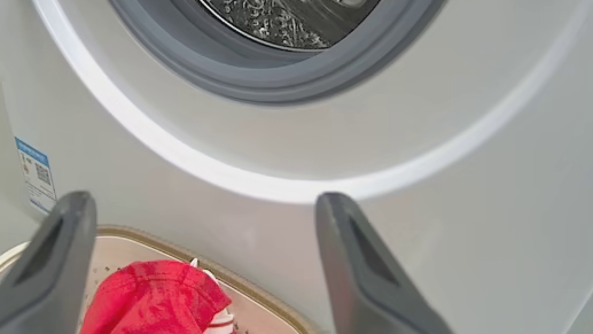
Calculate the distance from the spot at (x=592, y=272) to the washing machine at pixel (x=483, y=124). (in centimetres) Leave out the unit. 10.8
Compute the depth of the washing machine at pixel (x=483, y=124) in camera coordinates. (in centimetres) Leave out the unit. 35.9
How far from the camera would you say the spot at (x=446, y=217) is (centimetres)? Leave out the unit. 38.9
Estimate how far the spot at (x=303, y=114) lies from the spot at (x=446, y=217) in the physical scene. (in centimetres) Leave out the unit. 12.5
